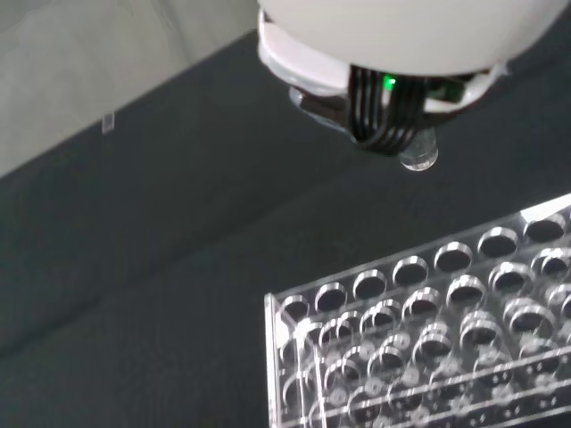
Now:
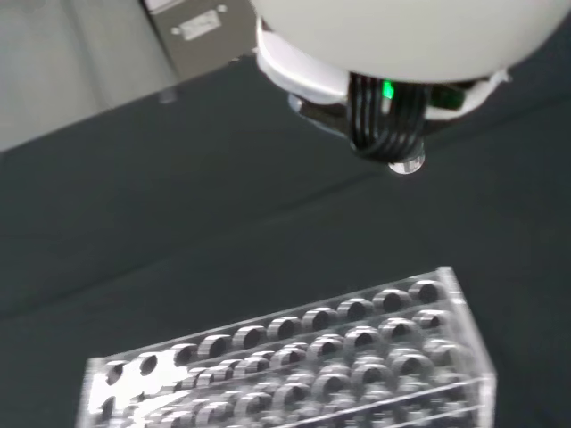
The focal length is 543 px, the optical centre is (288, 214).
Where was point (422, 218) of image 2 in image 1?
out of view
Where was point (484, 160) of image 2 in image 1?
out of view
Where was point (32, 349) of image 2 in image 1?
[186, 299]
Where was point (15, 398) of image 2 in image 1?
[176, 349]
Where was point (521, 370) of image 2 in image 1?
out of view
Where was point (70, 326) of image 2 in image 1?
[220, 272]
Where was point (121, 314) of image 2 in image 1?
[272, 255]
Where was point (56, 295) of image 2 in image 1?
[200, 243]
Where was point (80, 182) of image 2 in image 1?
[204, 129]
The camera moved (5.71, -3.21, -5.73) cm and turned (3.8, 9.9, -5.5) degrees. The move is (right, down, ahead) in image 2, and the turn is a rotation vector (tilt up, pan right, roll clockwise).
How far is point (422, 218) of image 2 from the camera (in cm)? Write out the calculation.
Match in image 1: out of view, so can't triangulate
Estimated depth ≈ 49.7 cm
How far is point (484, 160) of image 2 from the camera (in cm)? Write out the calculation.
Match in image 1: out of view, so can't triangulate
Estimated depth ≈ 52.9 cm
